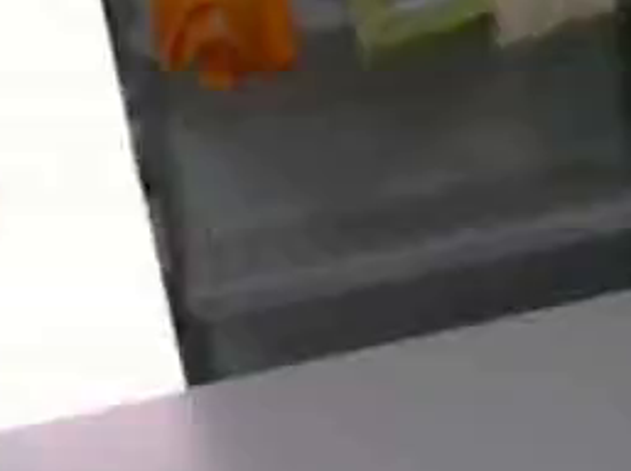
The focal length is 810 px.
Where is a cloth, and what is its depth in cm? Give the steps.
Location: (222, 6)
Opposite edges: (153, 36), (291, 13)
Size in the image = sqrt((291 - 153)**2 + (36 - 13)**2) = 140 px
Physical size ~ 18.2 cm
Distance from the camera = focal length * physical size / size in the image = 810 * 18.2 / 140 = 105.3 cm
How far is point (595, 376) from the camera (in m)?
0.514
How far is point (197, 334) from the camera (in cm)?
150.6
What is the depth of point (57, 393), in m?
1.739
